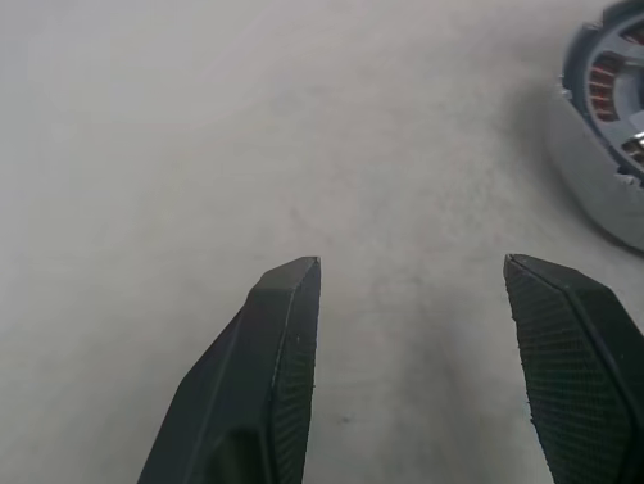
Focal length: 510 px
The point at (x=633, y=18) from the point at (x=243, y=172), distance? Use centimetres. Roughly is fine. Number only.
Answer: 13
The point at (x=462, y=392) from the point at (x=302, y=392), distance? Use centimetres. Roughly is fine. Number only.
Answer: 5
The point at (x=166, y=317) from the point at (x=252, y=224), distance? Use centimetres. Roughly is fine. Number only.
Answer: 4
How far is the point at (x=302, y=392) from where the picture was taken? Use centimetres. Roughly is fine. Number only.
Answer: 8
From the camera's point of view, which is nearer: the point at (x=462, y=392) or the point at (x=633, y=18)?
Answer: point at (x=462, y=392)
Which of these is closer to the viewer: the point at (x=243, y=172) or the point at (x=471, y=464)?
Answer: point at (x=471, y=464)
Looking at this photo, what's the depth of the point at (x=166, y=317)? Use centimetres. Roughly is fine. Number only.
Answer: 14
